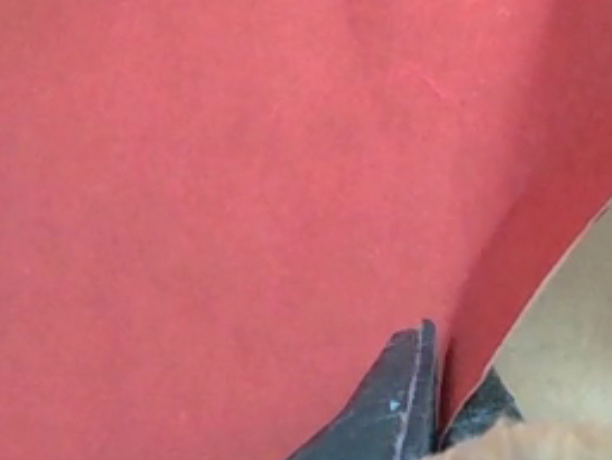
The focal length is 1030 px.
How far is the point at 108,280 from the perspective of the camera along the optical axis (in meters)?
0.176

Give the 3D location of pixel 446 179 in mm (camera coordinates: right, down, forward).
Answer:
(21, -7, 152)

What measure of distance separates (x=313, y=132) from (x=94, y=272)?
4.4 cm

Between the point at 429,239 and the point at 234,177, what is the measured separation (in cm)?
3.6

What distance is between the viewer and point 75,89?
0.185 m

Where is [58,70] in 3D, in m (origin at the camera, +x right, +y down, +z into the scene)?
(-0.042, -0.028, 0.188)

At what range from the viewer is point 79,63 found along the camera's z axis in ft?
0.610

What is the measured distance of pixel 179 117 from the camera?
0.577ft

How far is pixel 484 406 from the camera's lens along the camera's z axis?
0.111 metres

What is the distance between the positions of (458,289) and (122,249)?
0.060 metres

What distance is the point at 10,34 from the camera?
194 mm

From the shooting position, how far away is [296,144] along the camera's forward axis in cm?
16.6

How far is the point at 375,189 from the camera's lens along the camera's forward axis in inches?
6.21

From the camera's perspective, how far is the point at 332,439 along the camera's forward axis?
0.103 metres

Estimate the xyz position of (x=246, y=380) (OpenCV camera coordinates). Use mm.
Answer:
(-9, 23, 161)
